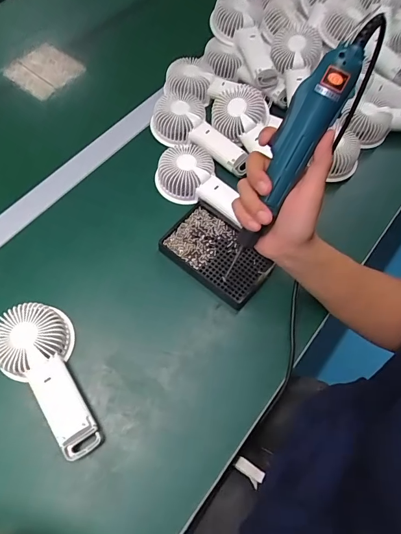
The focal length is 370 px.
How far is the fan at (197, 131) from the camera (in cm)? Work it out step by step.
Edges: (153, 113), (247, 154)
Physical size across the line of sight ~ 16.1 cm
Size in the image = sqrt((247 - 153)**2 + (154 - 113)**2) = 103 px
Distance = focal length * physical size / size in the image = 370 * 16.1 / 103 = 57.8 cm
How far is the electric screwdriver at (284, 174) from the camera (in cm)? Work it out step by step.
Edges: (364, 49), (222, 278)
Physical size across the line of sight ~ 26.8 cm
Size in the image = sqrt((364 - 222)**2 + (278 - 49)**2) = 269 px
Distance = focal length * physical size / size in the image = 370 * 26.8 / 269 = 36.9 cm
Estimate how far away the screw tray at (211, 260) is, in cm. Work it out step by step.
Edges: (176, 223), (259, 288)
Physical size across the line of sight ~ 14.4 cm
Size in the image = sqrt((259 - 176)**2 + (288 - 223)**2) = 105 px
Distance = focal length * physical size / size in the image = 370 * 14.4 / 105 = 50.7 cm
